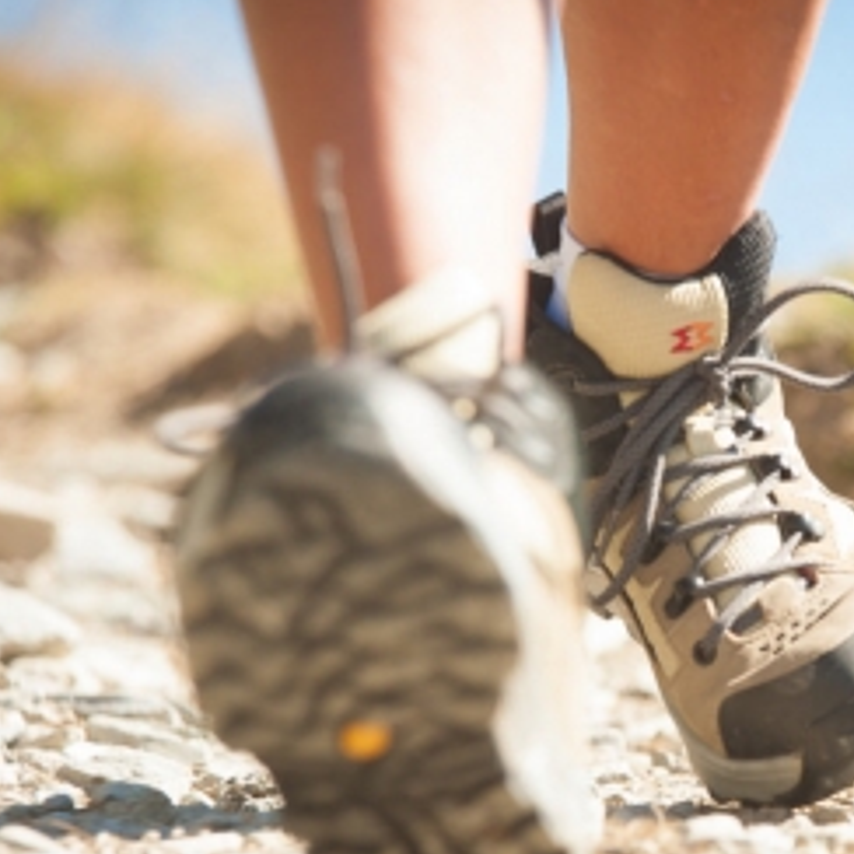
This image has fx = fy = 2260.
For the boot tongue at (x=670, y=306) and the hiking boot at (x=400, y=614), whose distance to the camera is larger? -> The boot tongue
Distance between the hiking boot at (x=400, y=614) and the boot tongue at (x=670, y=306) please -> 9 inches
